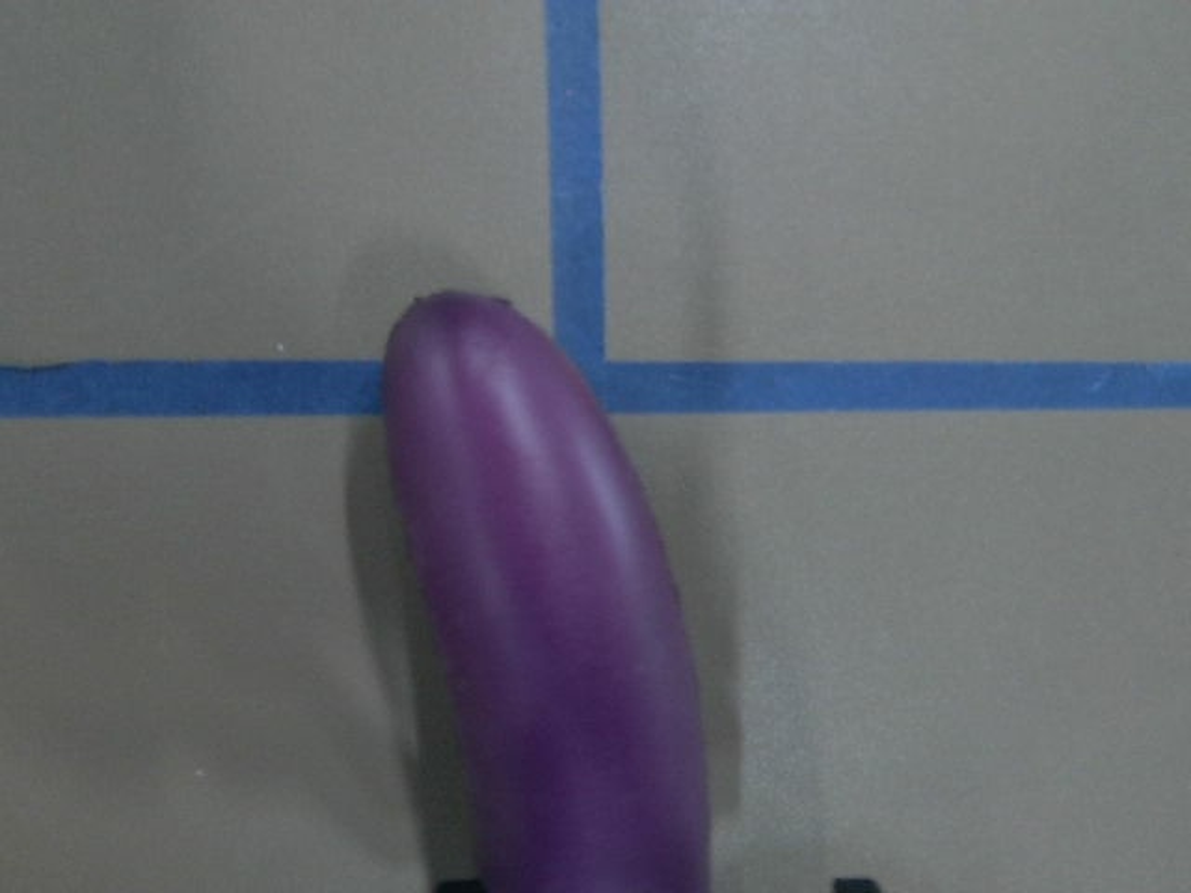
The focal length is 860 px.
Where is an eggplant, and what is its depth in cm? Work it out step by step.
Position in the image: (531, 531)
Edges: (432, 624), (668, 571)
Apparent size = √((668 − 432)² + (624 − 571)²) = 242 px
Actual size ≈ 4.0 cm
Depth = focal length × actual size / apparent size = 860 × 4.0 / 242 = 14.2 cm
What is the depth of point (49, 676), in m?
0.154
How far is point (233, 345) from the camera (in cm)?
15.3
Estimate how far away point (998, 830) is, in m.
0.186
